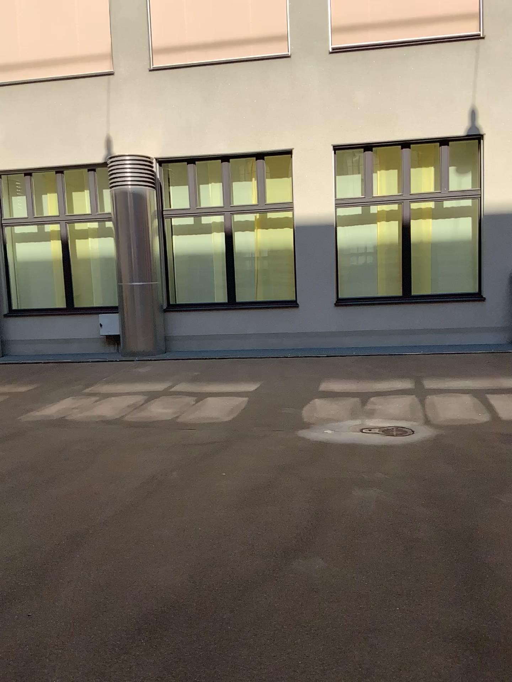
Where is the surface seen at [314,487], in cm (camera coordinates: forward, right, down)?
(393, 40, 103)

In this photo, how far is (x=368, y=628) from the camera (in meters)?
2.27

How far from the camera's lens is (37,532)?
10.9 ft

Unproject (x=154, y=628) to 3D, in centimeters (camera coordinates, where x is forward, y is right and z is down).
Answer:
(232, -42, 118)

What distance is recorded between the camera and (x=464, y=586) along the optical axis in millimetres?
2561

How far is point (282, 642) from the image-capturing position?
2195mm

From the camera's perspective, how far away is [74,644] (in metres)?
2.23

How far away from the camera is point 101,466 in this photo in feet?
14.9

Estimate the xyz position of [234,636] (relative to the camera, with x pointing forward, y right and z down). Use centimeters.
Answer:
(224, -9, 117)

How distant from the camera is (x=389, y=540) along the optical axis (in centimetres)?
305

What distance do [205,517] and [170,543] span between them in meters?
0.39

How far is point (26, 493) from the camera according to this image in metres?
4.00

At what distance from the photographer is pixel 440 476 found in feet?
13.2

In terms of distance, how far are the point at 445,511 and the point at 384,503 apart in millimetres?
375

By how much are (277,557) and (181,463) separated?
181 centimetres
